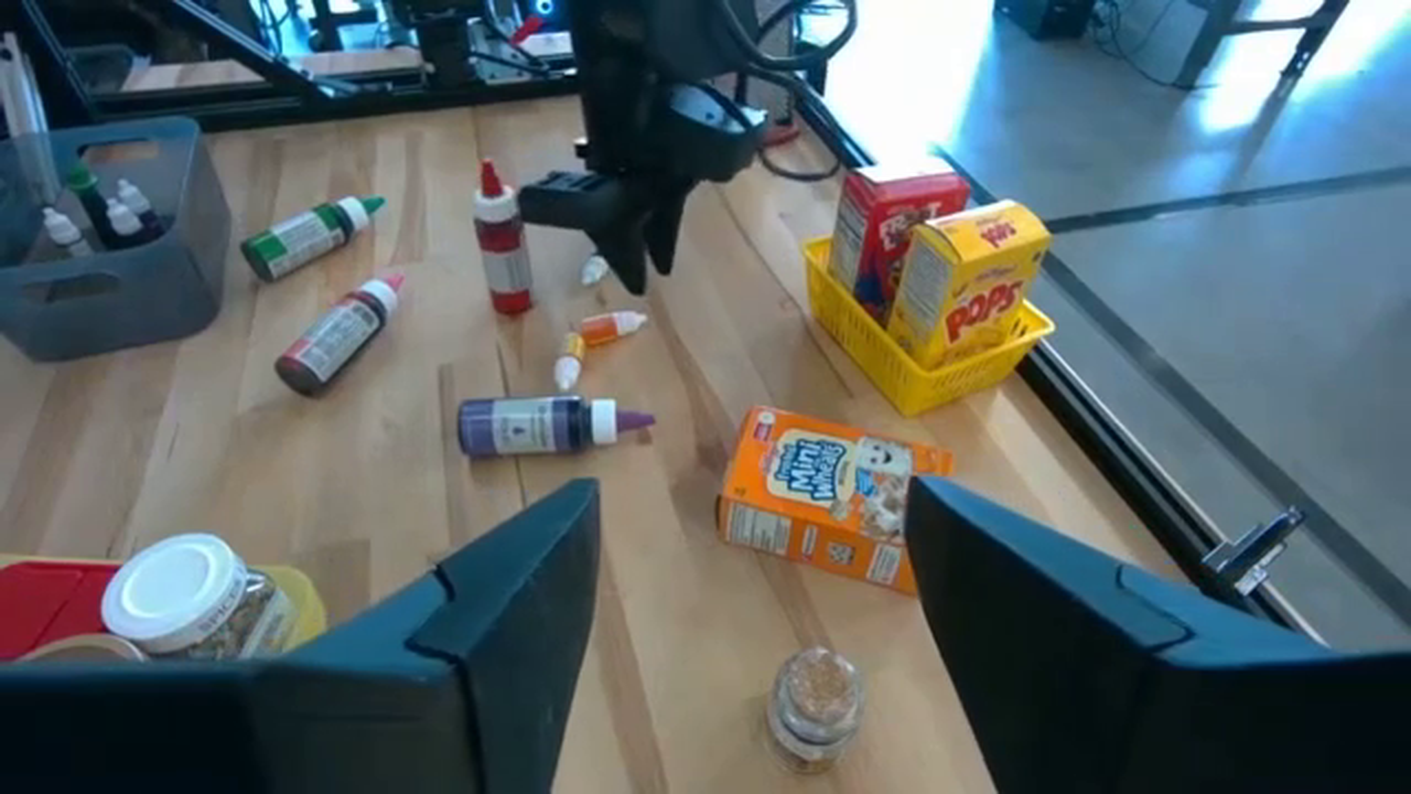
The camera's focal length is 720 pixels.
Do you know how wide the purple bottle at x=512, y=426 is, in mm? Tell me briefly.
Around 32 millimetres, I'd say.

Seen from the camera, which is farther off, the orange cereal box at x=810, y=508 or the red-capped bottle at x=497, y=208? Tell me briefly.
It's the red-capped bottle.

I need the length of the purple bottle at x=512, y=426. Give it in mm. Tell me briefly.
118 millimetres end to end.

